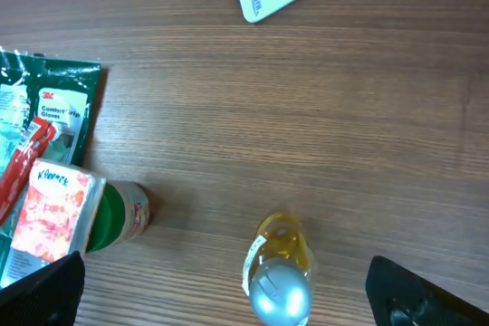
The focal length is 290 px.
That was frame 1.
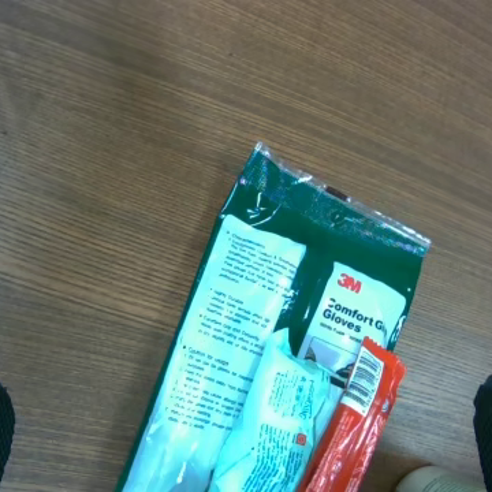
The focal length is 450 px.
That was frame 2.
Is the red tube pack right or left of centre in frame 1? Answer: left
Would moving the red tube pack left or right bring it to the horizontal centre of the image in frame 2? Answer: left
